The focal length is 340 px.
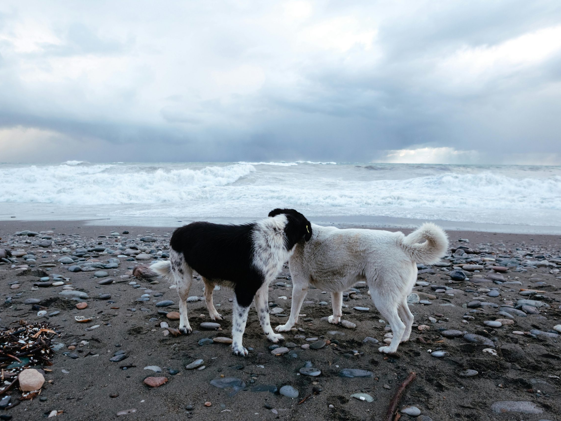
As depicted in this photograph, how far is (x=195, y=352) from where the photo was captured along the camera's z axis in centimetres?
376

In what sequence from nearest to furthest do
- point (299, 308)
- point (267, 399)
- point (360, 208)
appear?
1. point (267, 399)
2. point (299, 308)
3. point (360, 208)

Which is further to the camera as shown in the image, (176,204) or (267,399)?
(176,204)

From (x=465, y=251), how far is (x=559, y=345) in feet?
17.5

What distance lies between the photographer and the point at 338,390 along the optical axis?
3.11 metres

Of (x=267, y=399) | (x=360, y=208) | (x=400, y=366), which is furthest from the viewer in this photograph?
(x=360, y=208)

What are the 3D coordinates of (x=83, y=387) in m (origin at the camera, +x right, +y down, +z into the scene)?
(-1.74, 1.57, 3.04)

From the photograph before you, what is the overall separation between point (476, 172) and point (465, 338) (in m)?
43.8

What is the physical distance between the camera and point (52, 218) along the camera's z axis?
14919 mm

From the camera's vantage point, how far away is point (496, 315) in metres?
4.79

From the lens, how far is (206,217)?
49.3 ft

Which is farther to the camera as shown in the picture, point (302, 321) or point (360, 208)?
point (360, 208)

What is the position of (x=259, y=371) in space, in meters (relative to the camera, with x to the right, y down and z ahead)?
(-0.21, 1.62, 3.41)

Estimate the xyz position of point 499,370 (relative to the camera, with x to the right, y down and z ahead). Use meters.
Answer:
(2.24, 1.63, 3.38)

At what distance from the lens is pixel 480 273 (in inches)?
275

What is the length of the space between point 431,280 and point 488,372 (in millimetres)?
3400

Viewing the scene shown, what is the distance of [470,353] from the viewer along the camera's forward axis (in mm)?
3746

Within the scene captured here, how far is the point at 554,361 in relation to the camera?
11.4 ft

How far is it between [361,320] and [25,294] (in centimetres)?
501

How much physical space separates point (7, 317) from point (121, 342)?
1.66 meters

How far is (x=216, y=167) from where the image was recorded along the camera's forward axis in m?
33.8

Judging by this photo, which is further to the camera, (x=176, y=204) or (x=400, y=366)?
(x=176, y=204)

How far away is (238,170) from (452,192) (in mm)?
19090
